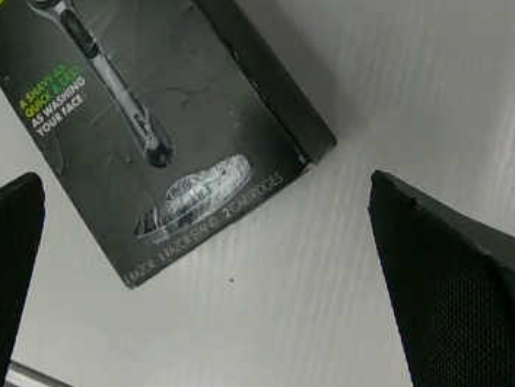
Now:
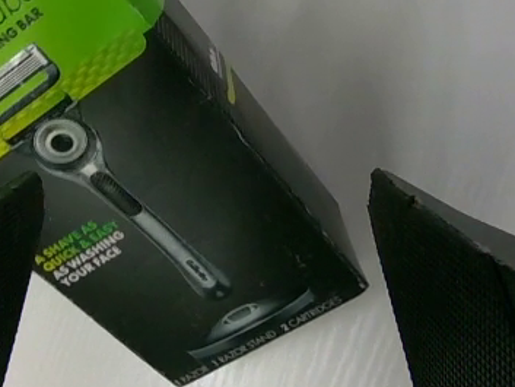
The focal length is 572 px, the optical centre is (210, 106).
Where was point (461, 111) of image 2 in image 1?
out of view
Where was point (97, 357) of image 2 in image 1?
[75, 266]
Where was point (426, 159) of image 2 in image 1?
[357, 7]
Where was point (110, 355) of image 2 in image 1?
[87, 262]
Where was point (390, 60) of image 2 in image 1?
out of view
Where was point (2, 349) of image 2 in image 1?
on the gripper
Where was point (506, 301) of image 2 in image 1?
on the gripper
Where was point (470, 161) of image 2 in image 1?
out of view
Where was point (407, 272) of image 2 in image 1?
on the gripper
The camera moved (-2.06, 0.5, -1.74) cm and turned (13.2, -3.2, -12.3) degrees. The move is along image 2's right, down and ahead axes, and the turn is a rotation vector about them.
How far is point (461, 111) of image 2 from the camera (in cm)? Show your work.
In image 1: out of view, so can't triangulate
Depth ≈ 25.6 cm
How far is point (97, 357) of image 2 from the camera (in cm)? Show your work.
In image 1: (75, 266)
Lens distortion: small
With the camera's turn undone = (75, 266) rotated by (-13.2, 3.2, 12.3) degrees = (50, 383)
Parallax in x = 50 - 97 = -47 px
Pixels from centre = 50 - 210 = -160 px
Depth = (focal length · move right - pixels from centre · move ahead) / parallax = (572 · (-2.06) - (-160) · (-1.74)) / (-47) = (-1178.32 - 278.4) / (-47) = -1456.72 / (-47) = 31.0 cm
